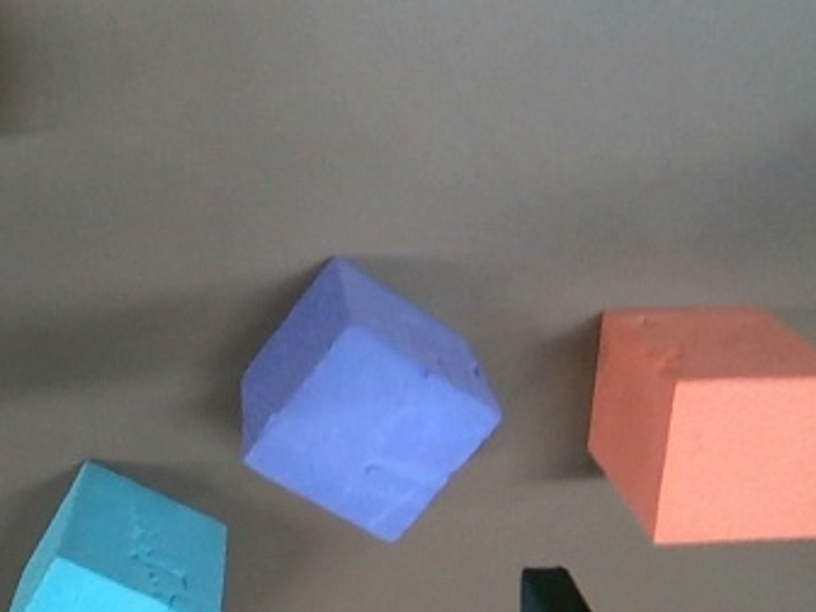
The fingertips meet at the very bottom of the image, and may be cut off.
remaining TCP advance to the cyan block at (x=110, y=598) (cm)?

13.8 centimeters

Self-check: in my camera frame, up or down to aim at the cyan block at (x=110, y=598)?

Down

Tell me the distance from the camera to the purple block at (x=367, y=397). Use cm.

29.0 centimeters

Is the orange block at (x=724, y=421) sitting left or right of the fingertips?

Right

Align with the purple block at (x=367, y=397): left or right?

Right

In gripper-forward terms, how far away is the orange block at (x=724, y=421) from the tips (cm)?

13.1 centimeters

Do you need to move left to be aligned with the cyan block at (x=110, y=598)? Return a boolean.

True

